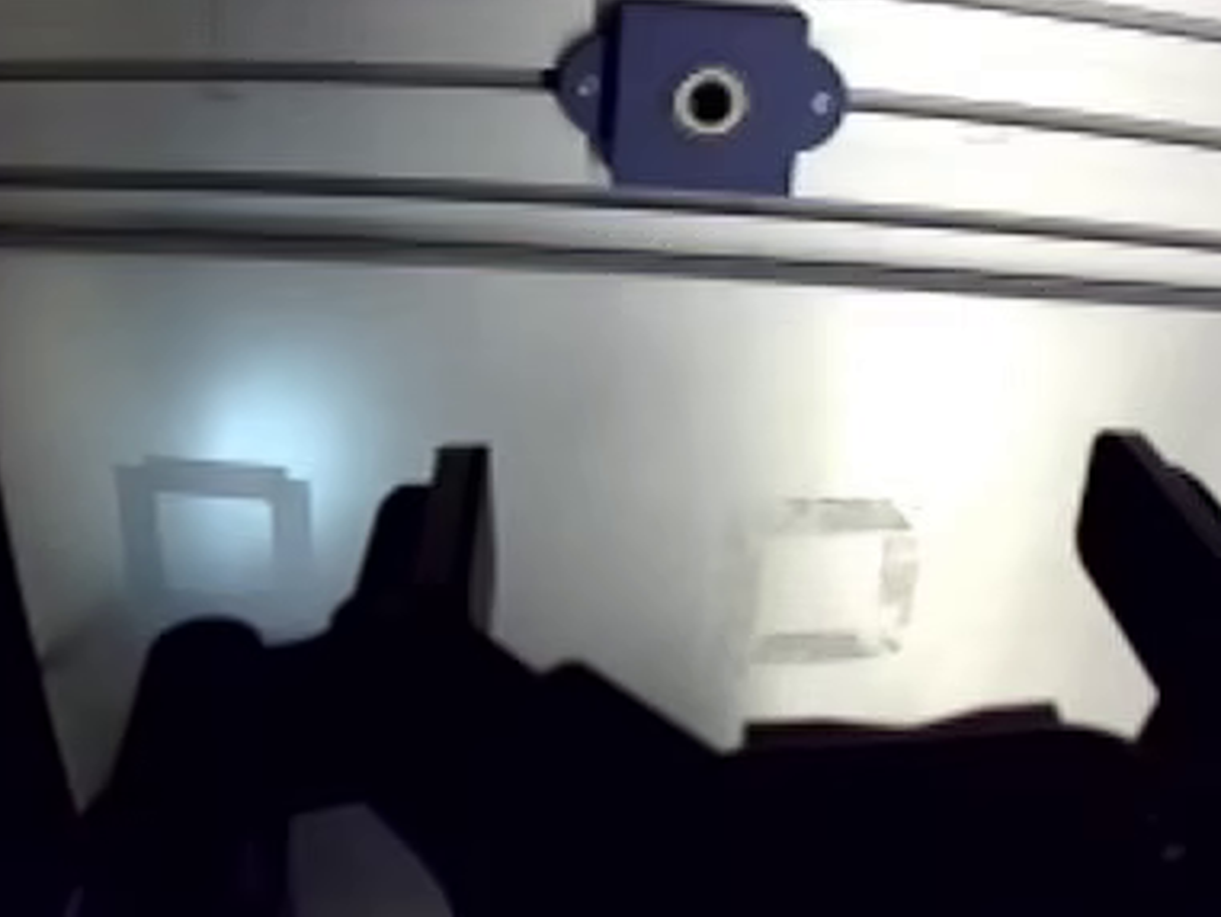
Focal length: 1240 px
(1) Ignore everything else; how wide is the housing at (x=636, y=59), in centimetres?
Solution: Maybe 7.7 centimetres.
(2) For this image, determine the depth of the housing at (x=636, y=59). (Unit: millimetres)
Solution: Estimated at 478 millimetres.
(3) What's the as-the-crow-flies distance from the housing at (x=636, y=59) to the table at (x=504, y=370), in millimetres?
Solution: About 152 millimetres apart.
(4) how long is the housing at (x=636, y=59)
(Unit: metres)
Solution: Maybe 0.125 metres.
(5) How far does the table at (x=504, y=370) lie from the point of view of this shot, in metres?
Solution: It's roughly 0.546 metres from the lens.
